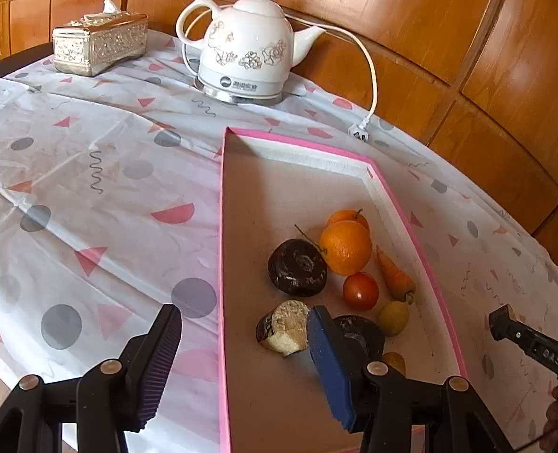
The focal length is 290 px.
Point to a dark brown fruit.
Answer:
[297, 267]

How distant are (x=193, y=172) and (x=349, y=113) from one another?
1.134ft

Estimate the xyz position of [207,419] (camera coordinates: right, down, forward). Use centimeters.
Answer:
(-3.8, 11.1, 13.6)

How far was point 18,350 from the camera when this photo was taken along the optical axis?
0.388ft

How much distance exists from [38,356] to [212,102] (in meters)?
0.38

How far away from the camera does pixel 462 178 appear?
1.644ft

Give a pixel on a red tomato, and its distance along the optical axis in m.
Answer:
(359, 290), 0.209 m

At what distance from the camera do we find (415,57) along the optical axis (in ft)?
1.38

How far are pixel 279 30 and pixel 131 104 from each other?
0.24 m

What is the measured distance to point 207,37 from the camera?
14.65 inches

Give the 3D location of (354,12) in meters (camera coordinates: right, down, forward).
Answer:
(0.150, -0.384, 0.406)

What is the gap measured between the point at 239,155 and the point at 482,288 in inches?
14.50

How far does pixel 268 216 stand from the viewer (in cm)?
26.0

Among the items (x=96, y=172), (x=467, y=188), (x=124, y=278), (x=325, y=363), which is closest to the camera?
(x=325, y=363)

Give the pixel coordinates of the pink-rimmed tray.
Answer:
(403, 213)

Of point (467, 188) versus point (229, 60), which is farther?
point (467, 188)

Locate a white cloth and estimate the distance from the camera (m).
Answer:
[65,188], 0.208 m

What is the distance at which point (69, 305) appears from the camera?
147mm

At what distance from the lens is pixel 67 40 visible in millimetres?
326

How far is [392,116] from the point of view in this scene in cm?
50.9
